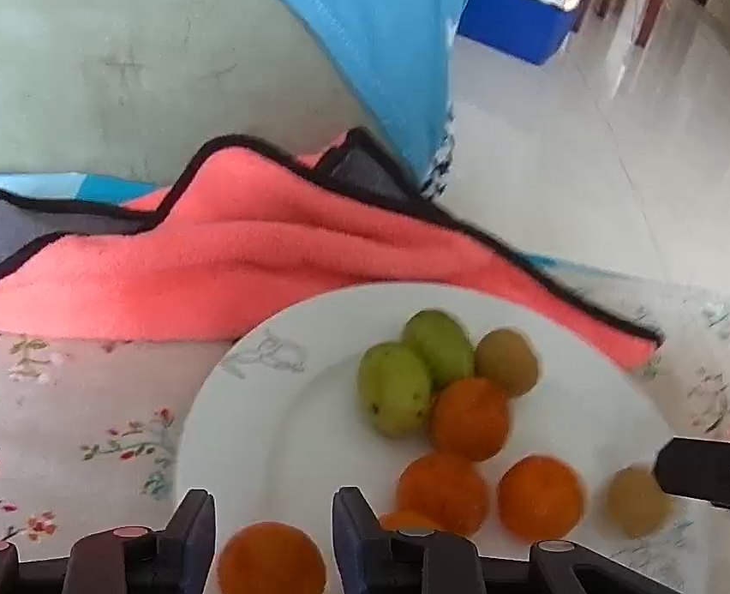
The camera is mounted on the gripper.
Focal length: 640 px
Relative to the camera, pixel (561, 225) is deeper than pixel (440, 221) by 29.4 inches.
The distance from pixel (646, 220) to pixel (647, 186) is 6.1 inches.
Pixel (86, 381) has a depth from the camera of 9.3 inches.
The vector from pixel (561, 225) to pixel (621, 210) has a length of 7.3 inches.
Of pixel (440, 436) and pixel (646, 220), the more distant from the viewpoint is pixel (646, 220).
